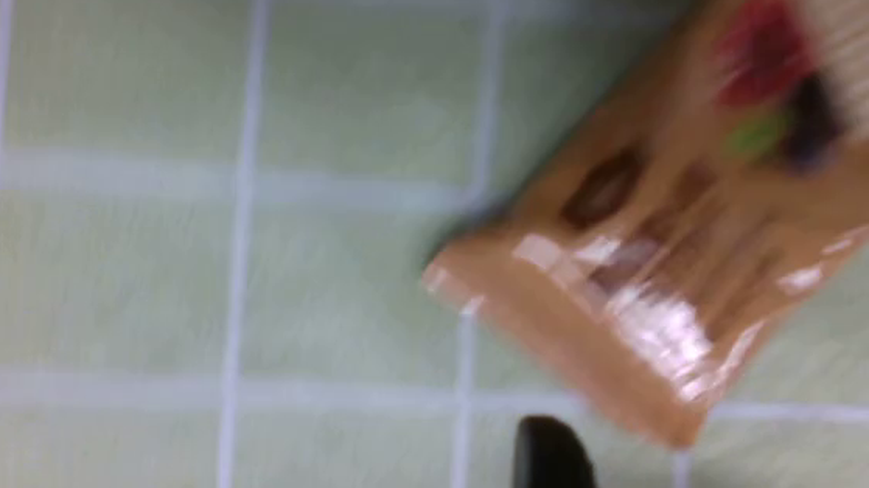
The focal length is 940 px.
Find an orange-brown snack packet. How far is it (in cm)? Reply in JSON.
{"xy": [683, 260], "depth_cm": 18.3}
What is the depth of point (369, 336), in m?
0.20
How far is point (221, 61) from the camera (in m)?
0.19
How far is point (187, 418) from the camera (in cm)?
19.0
